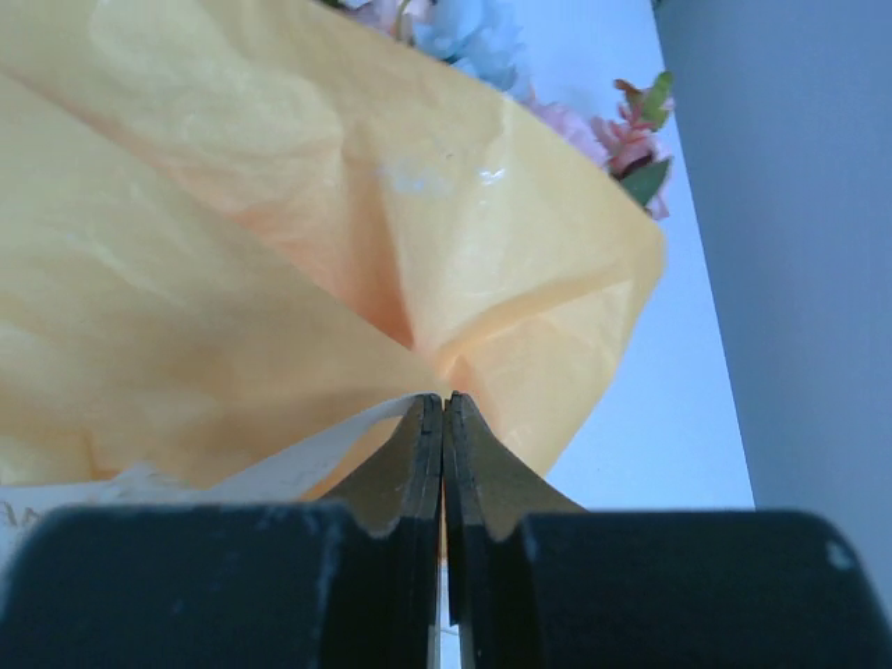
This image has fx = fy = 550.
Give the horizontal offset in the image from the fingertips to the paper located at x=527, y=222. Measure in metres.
right by 0.029

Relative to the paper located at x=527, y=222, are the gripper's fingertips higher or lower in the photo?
lower

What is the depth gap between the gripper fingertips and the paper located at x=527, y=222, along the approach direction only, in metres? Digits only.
0.073

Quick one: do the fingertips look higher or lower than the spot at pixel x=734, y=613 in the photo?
higher

